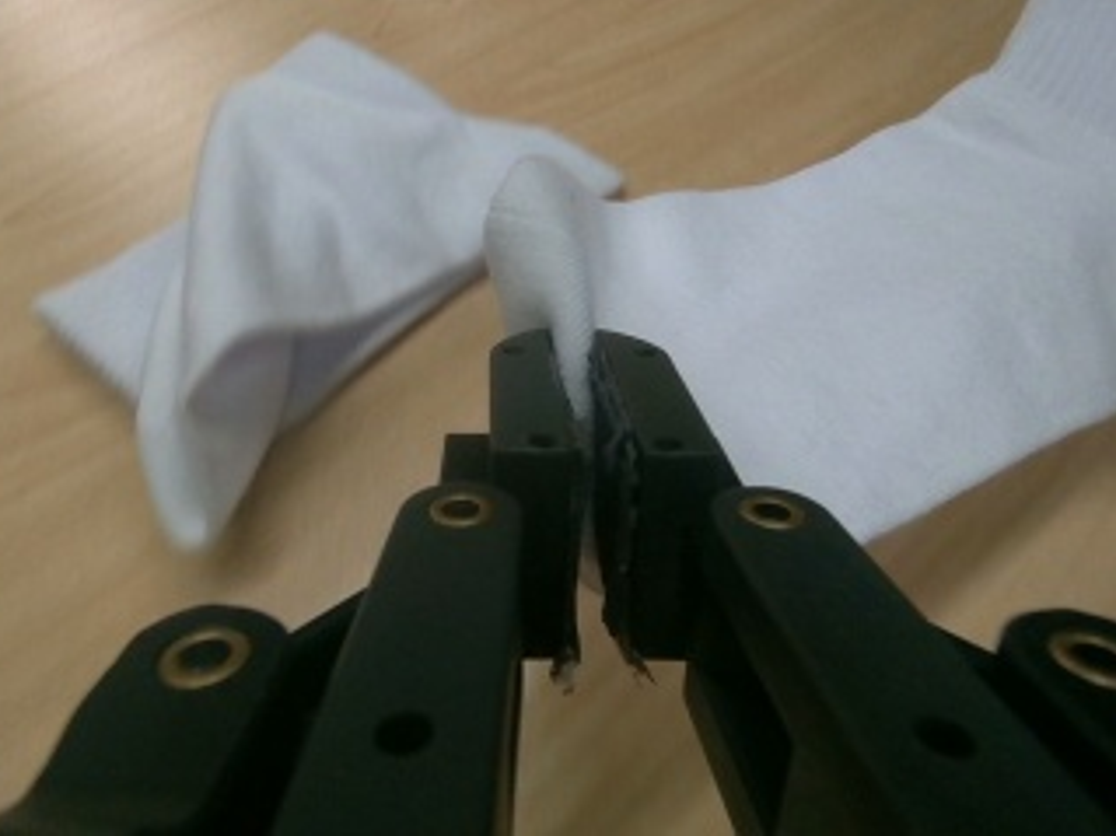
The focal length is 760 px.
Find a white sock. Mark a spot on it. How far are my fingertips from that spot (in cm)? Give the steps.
Where the fingertips would meet: pixel (555, 383), depth ≈ 10.8 cm
White sock: pixel (246, 306), depth ≈ 14.6 cm
Ahead = object depth - fingertip depth = 14.6 - 10.8 = 3.8 cm
Right of the fingertips ≈ -5.8 cm
Down from the fingertips ≈ -1.7 cm
Distance = √(ahead² + right² + down²) = √(3.8² + (-5.8)² + (-1.7)²) = 7.1 cm
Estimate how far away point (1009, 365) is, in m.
0.155
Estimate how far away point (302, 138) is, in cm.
19.0
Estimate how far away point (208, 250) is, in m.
0.156
